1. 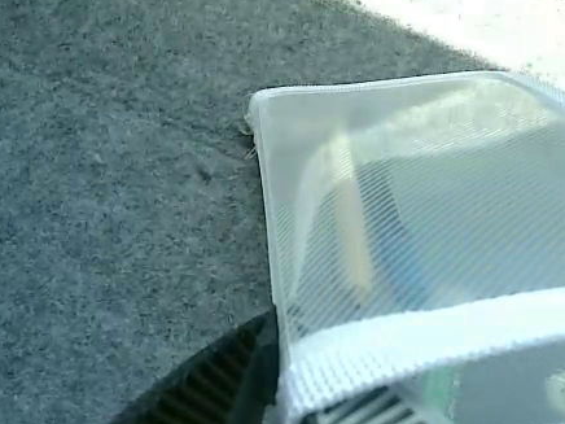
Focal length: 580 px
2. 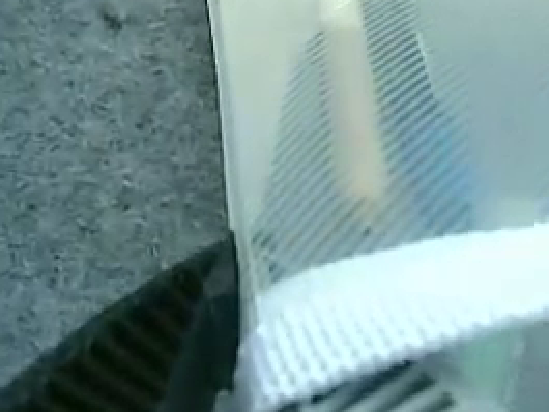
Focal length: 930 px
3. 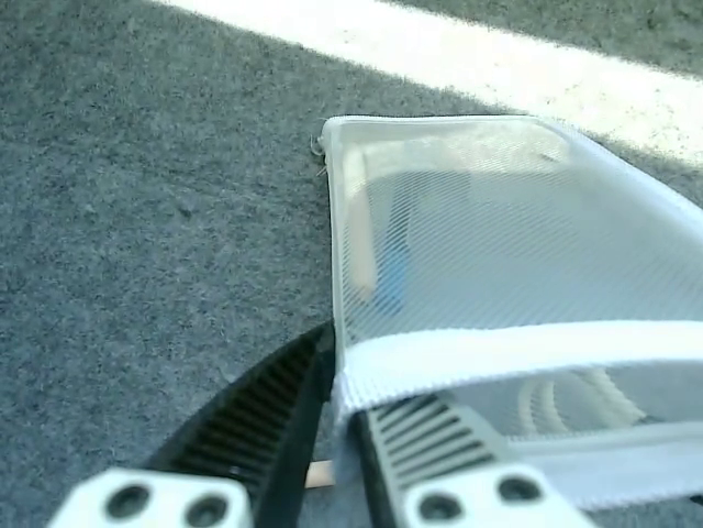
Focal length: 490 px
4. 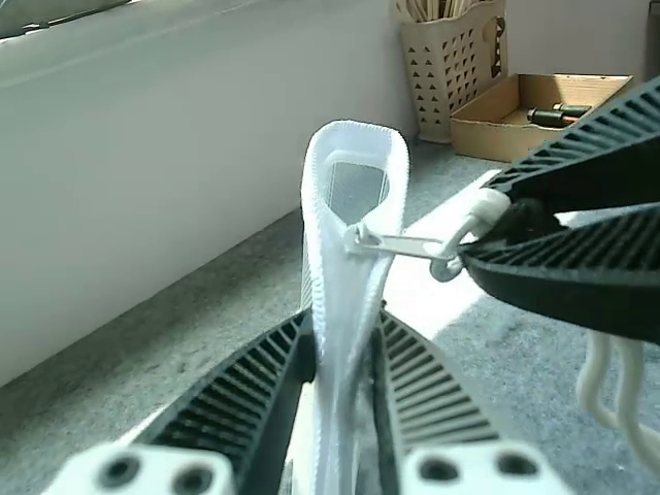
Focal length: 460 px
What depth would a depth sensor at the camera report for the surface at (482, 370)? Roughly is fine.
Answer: Close to 34 cm.
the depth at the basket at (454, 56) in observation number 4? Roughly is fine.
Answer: The depth is 64 cm.
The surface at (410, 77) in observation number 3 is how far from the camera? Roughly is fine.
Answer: The depth is 29 cm.
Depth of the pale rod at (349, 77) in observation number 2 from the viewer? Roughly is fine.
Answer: 24 cm or so.
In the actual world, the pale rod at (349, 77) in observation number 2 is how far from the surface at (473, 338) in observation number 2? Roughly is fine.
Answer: About 14 cm.
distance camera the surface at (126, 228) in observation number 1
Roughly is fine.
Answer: Roughly 28 cm from the viewpoint.
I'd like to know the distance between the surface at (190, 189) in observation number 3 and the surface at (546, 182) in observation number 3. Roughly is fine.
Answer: My estimate is 19 cm.
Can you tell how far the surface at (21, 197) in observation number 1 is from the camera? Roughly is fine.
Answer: It's 29 cm away.
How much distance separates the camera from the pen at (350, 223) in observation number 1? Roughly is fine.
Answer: 24 cm from the camera.
